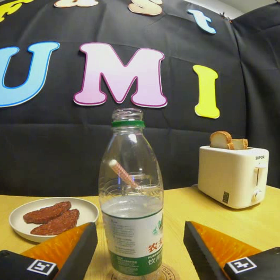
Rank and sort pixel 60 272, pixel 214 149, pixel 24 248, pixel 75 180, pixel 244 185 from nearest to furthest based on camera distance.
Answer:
pixel 60 272
pixel 24 248
pixel 244 185
pixel 214 149
pixel 75 180

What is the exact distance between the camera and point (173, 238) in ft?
0.827

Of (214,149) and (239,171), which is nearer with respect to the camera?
(239,171)

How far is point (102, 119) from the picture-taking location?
549mm

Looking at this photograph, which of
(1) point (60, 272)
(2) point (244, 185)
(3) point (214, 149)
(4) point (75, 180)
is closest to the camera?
(1) point (60, 272)

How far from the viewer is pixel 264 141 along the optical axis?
808mm

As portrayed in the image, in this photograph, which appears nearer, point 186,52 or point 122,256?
point 122,256

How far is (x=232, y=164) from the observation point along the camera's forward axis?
1.186 ft

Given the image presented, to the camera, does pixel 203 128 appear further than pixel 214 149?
Yes

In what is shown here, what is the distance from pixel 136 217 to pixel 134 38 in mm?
748

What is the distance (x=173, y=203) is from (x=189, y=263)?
0.254 meters

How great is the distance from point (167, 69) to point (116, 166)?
64.6cm

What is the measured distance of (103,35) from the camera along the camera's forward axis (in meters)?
0.567

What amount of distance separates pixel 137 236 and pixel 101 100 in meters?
0.503

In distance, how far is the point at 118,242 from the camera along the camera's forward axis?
0.126m

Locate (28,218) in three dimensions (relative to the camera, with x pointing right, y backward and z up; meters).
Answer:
(-0.240, -0.278, -0.185)

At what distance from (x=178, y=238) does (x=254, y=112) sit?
37.22 inches

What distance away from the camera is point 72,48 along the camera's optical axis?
519 mm

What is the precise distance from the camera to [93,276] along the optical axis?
0.486ft

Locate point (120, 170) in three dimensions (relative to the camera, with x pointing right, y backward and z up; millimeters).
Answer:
(-15, -135, -28)

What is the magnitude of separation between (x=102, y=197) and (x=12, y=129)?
49.3cm

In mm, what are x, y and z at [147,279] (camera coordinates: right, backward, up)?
(7, -123, -164)

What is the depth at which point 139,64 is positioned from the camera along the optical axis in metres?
0.605
